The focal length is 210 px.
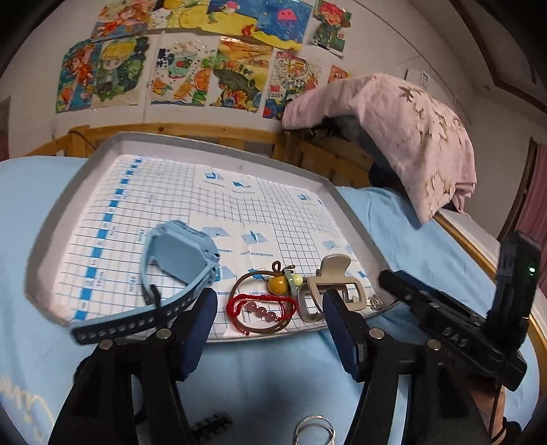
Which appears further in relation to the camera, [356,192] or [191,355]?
[356,192]

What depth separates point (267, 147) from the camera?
0.967 metres

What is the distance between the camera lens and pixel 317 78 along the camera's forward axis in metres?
0.838

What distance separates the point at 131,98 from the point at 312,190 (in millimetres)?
908

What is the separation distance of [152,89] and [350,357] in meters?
1.052

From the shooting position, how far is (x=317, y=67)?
0.797m

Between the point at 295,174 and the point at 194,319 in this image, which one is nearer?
the point at 194,319

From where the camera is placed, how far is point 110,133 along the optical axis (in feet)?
2.119

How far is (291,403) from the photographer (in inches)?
4.50

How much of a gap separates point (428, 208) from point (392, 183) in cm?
16.2

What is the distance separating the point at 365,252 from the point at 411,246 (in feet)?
0.338

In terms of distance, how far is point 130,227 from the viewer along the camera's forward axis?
0.161 metres

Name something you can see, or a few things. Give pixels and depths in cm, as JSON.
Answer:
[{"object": "pink cloth", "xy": [403, 136], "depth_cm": 37.3}, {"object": "orange bead", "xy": [278, 284], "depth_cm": 17.4}, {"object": "sheet", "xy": [273, 376], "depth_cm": 12.9}, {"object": "grey tray", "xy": [355, 219], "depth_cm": 29.3}, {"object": "blue watch", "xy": [181, 253], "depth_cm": 13.3}]

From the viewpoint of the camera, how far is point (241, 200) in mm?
253

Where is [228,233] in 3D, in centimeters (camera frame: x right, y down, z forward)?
(-4.1, -0.5, 20.6)

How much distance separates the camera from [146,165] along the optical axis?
0.226 metres

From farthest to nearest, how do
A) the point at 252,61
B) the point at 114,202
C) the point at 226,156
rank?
1. the point at 252,61
2. the point at 226,156
3. the point at 114,202

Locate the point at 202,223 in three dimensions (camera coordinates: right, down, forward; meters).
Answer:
(-0.067, -0.015, 0.200)
